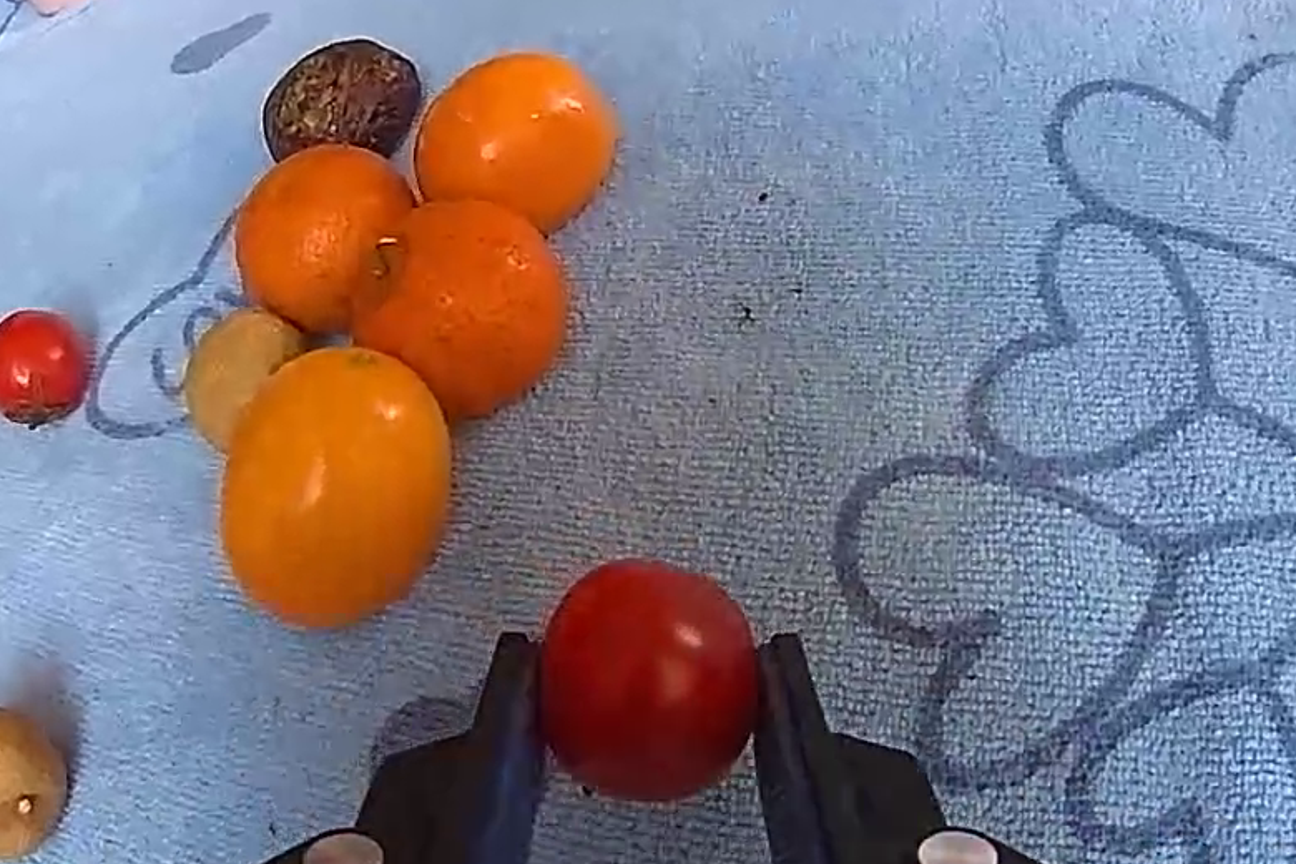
**Question:** To keep a tool well away from the orange at x=333, y=504, on which side of the cherry tomato at x=647, y=655 should it wait, right or left in the image?
**Answer:** Right

**Question:** If the orange at x=333, y=504 were pushed sideways until it fit snugly against the cherry tomato at x=647, y=655, which way would it travel in the photo, right or left?
**Answer:** Right

